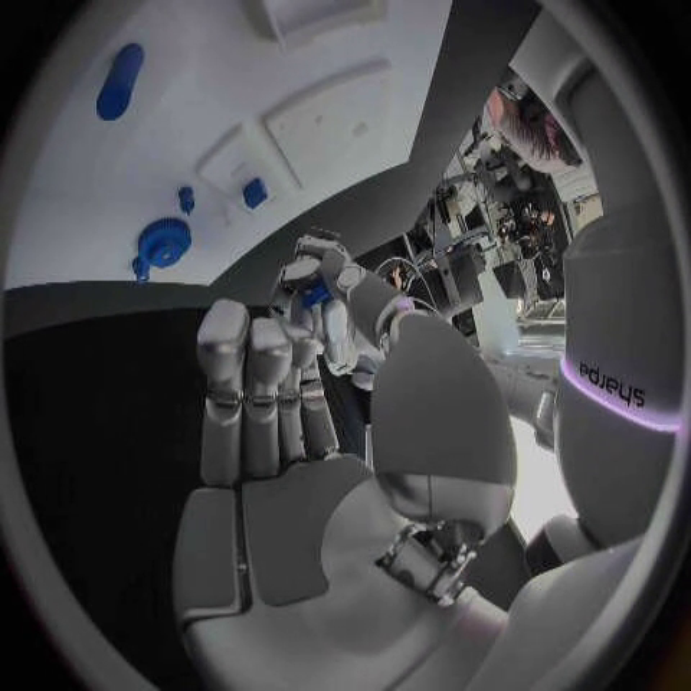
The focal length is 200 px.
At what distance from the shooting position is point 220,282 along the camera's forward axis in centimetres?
35.1

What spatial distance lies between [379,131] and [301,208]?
0.14 metres

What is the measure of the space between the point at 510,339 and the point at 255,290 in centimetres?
366.7

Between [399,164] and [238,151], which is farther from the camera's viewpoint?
[399,164]

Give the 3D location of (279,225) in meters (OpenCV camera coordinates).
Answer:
(-0.096, -0.152, 0.278)

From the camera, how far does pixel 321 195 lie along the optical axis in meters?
0.25

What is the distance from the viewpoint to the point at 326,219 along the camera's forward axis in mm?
332

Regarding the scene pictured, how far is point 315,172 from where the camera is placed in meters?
0.20

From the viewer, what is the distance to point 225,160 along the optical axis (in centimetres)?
11.9

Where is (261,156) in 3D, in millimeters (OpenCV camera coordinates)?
(-73, -140, 138)

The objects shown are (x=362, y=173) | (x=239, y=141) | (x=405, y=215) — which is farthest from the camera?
(x=405, y=215)

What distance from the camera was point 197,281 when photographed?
0.28 m

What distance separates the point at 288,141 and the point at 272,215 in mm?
114

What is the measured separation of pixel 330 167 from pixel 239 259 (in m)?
0.21

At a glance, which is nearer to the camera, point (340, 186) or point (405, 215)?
point (340, 186)

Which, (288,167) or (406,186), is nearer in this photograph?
(288,167)

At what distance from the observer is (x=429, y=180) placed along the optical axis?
0.32 m

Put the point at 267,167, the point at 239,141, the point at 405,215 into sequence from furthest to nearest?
the point at 405,215 → the point at 267,167 → the point at 239,141

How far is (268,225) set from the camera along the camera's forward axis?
259 millimetres

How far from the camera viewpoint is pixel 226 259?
281mm

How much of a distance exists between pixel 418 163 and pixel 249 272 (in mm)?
374

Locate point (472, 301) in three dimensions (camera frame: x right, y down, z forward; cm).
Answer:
(95.3, -24.6, 118.4)

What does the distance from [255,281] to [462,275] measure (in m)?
1.36
